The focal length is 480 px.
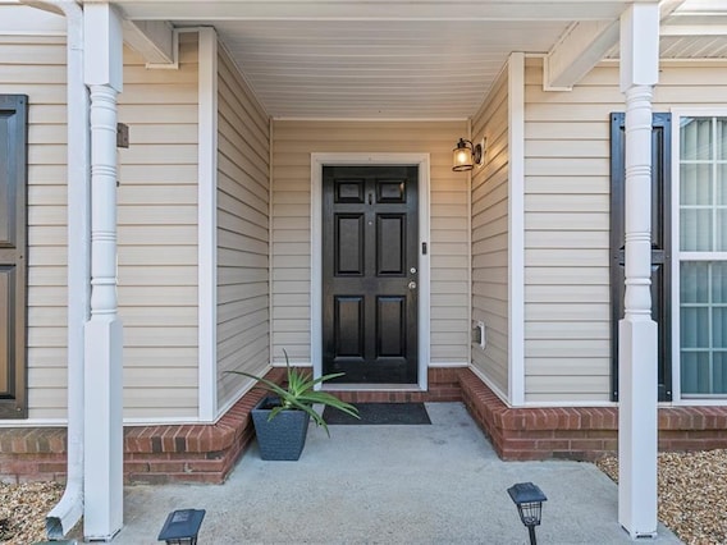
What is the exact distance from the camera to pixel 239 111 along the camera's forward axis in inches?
122

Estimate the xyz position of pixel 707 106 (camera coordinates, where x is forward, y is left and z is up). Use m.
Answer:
(2.91, -2.11, 1.02)

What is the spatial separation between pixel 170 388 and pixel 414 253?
2.24 meters

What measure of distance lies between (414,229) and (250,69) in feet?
5.91

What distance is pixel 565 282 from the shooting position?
114 inches

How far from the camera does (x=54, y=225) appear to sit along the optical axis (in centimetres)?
264

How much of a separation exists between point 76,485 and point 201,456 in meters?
0.60

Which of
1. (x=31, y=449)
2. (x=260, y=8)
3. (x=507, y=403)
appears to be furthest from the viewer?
(x=507, y=403)

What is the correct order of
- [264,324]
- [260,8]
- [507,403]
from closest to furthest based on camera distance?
1. [260,8]
2. [507,403]
3. [264,324]

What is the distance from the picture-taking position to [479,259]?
371cm

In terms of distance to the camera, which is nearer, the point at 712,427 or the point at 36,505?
the point at 36,505

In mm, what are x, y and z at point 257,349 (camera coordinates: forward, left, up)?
(3585, 791, -581)

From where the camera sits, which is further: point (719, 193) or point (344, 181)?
point (344, 181)

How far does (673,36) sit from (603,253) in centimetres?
124

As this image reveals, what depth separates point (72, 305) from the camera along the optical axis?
2005 mm

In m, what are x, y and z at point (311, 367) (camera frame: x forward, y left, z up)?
(3.99, 0.43, -0.80)

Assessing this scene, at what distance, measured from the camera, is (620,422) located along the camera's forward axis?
211 centimetres

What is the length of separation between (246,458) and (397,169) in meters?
2.55

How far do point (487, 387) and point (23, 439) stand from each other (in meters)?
2.77

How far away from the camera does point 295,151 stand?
401 cm

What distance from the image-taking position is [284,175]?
13.2 feet

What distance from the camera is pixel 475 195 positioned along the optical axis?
3.82m

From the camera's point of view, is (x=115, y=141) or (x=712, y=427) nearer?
(x=115, y=141)
